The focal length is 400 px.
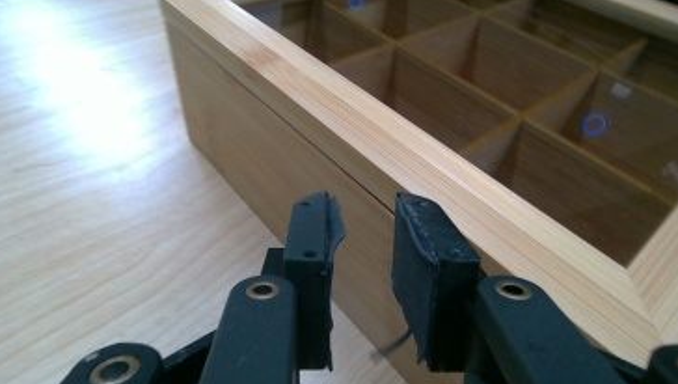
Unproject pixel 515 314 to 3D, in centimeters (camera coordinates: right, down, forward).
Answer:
(2.8, 1.9, 6.4)

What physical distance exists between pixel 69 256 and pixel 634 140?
0.269 m

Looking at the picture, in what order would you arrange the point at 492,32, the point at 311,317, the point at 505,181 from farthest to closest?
the point at 492,32 > the point at 505,181 > the point at 311,317

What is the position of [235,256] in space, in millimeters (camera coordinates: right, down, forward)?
(-49, 31, 190)

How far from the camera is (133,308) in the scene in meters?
0.167

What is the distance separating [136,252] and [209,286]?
4.0cm

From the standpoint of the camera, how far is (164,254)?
18.7 centimetres

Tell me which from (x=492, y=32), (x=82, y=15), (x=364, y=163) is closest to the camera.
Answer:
(x=364, y=163)

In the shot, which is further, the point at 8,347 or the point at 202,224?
the point at 202,224

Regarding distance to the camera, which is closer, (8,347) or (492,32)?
(8,347)

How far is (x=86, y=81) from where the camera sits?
277 mm

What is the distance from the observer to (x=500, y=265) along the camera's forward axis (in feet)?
0.287

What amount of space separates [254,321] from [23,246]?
180mm

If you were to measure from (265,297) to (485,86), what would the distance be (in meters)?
0.215

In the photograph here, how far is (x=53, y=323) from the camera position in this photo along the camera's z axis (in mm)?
159

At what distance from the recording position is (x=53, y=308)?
16.3cm

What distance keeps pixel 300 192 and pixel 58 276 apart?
0.380 ft

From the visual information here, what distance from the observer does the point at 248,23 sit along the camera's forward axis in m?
0.178

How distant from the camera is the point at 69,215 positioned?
0.644 feet

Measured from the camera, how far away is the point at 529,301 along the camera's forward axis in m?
0.067

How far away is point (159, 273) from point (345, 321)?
0.286ft

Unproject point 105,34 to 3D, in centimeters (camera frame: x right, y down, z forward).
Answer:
(-19.0, -12.8, 32.4)

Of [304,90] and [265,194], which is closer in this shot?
[304,90]
